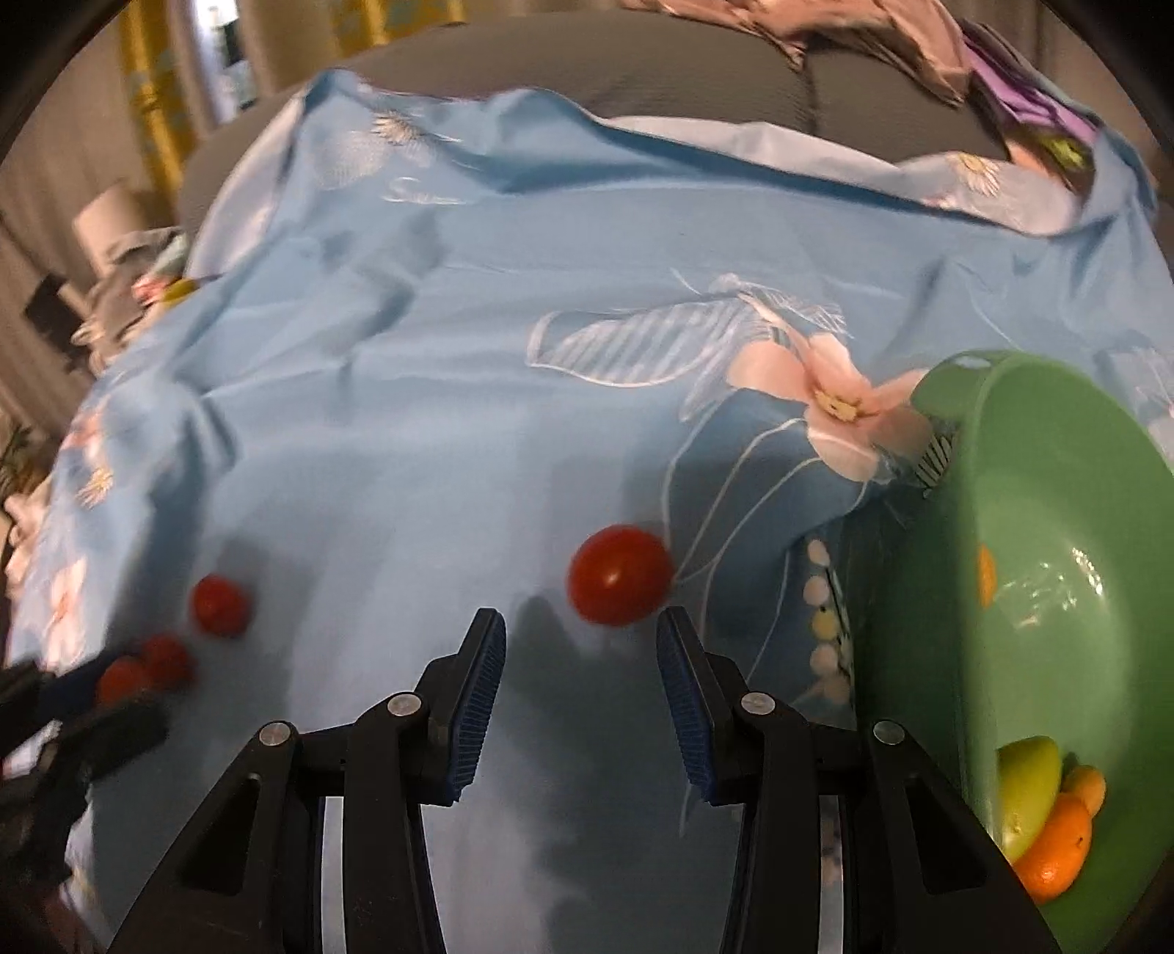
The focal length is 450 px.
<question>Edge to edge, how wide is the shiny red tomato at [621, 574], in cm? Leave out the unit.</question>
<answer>3.1</answer>
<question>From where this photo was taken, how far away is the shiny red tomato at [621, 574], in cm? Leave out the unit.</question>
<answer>12.1</answer>
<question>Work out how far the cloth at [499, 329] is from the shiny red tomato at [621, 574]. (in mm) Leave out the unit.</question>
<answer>115</answer>
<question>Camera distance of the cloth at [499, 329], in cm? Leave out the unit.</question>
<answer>17.4</answer>
